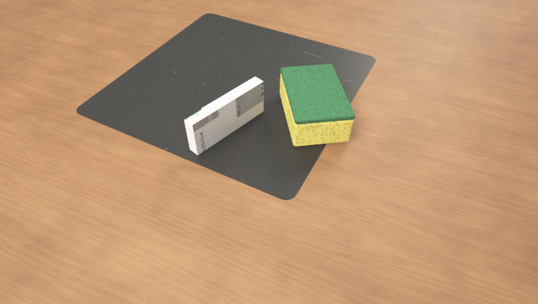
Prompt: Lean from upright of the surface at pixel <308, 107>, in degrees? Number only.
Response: 90

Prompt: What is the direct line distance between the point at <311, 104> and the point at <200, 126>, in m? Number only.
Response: 0.120

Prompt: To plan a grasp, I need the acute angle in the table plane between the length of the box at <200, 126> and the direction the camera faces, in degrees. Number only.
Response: 43

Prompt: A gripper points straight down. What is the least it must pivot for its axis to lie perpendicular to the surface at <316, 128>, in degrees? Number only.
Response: 90

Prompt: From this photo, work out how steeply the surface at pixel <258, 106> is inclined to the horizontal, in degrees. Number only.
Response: 90

